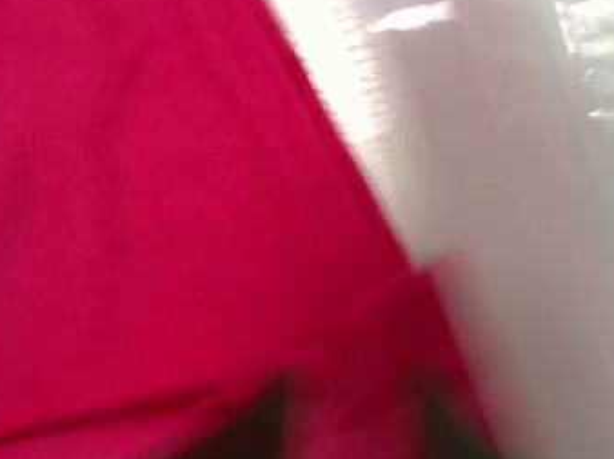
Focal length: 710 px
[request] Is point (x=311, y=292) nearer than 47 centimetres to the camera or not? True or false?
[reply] true
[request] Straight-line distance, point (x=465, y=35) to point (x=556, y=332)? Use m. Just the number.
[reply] 0.081
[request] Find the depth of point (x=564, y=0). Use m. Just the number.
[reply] 0.175
